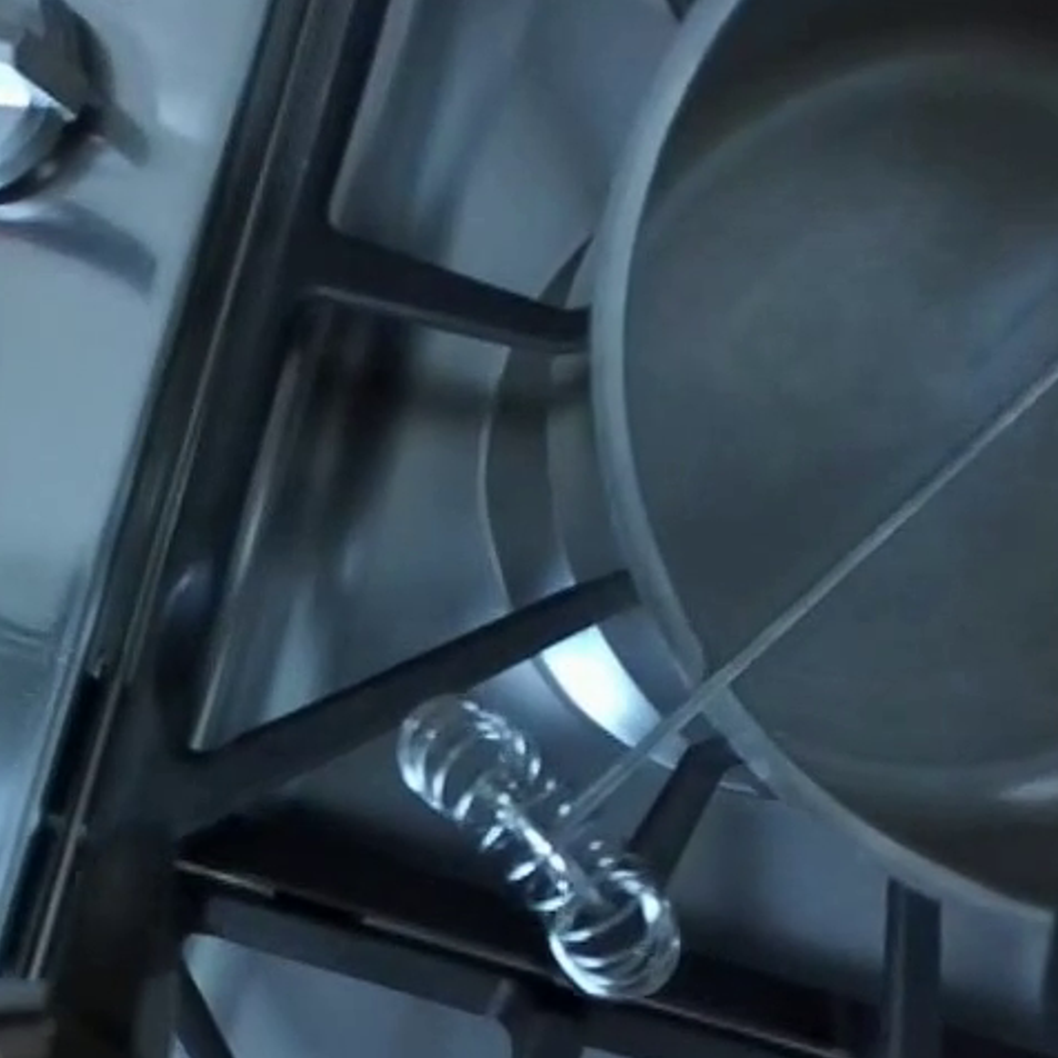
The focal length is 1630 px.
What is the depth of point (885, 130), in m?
0.327
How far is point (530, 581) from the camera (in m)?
0.393
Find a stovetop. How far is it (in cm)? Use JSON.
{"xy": [145, 414], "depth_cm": 35.5}
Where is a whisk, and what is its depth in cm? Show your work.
Location: (472, 763)
Edge pixels: (427, 704), (659, 988)
Span in the image = sqrt((659 - 427)^2 + (988 - 704)^2) = 367 px
Real span: about 5.2 cm
Depth = focal length * real span / span in the image = 1630 * 5.2 / 367 = 23.1 cm
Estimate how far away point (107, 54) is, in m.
0.359
